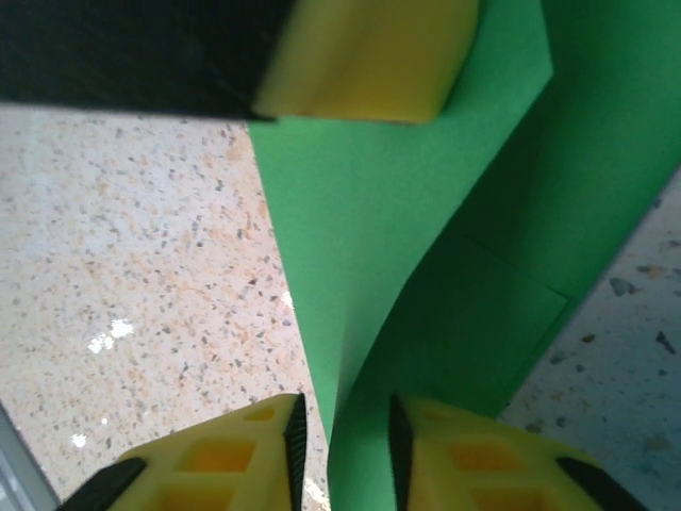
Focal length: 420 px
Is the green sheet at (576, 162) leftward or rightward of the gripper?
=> right
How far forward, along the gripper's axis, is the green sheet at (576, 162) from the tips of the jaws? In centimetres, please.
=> 1.0 centimetres
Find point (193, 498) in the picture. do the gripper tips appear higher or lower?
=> higher
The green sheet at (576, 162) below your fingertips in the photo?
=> no
